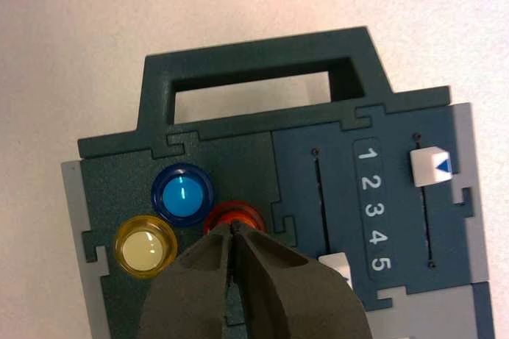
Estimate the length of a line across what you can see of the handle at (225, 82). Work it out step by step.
Real size ≈ 12.7 cm
Edge pixels: (141, 95), (378, 59)
Size in the image = √((378 − 141)² + (95 − 59)²) = 240 px
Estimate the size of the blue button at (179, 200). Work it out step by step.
Real size ≈ 2.0 cm
Edge pixels: (173, 215), (191, 178)
Size in the image = √((191 − 173)² + (215 − 178)²) = 41 px
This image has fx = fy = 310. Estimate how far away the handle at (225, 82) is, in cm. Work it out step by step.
Depth = focal length × real size ÷ size in the image = 310 × 12.7 ÷ 240 = 16.4 cm
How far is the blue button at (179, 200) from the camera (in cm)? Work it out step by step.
Depth = focal length × real size ÷ size in the image = 310 × 2.0 ÷ 41 = 15.1 cm
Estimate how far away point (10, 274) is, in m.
0.251
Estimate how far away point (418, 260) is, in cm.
17.1
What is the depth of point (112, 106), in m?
0.248
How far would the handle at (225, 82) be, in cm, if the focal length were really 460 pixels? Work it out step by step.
Depth = focal length × real size ÷ size in the image = 460 × 12.7 ÷ 240 = 24.3 cm
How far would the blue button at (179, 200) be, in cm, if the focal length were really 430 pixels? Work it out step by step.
Depth = focal length × real size ÷ size in the image = 430 × 2.0 ÷ 41 = 21.0 cm
